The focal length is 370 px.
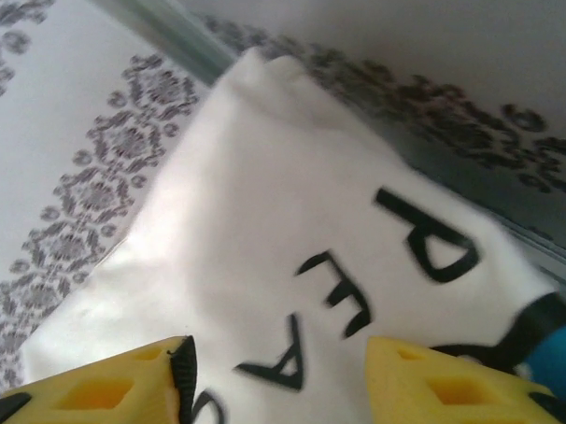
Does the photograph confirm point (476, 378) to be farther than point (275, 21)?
No

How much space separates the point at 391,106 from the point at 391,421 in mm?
149

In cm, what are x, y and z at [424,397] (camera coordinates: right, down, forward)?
(2.4, 3.2, 6.2)

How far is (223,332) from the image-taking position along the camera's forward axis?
0.134 meters

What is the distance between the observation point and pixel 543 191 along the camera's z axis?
0.164 meters

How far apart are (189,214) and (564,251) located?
0.705 ft

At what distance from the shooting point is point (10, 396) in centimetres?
6.2

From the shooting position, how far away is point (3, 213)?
30.0 cm

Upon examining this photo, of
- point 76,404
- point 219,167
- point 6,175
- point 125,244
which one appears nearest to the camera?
point 76,404

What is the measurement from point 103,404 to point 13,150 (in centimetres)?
28.7

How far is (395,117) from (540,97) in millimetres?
92

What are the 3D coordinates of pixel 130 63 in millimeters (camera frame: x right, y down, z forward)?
(-126, -122, 301)

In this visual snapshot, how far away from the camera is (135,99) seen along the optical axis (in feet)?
1.043

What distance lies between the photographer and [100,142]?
0.318 meters

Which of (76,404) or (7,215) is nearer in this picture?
(76,404)

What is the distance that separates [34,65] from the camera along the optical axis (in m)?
0.264

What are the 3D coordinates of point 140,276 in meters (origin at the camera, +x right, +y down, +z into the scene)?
(-0.064, 0.029, 0.163)

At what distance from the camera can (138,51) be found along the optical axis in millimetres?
301

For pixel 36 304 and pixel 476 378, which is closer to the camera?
pixel 476 378

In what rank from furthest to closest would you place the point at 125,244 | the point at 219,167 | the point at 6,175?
the point at 6,175
the point at 125,244
the point at 219,167

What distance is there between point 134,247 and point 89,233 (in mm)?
221

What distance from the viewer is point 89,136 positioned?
0.311 m

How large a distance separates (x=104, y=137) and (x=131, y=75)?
5.9cm
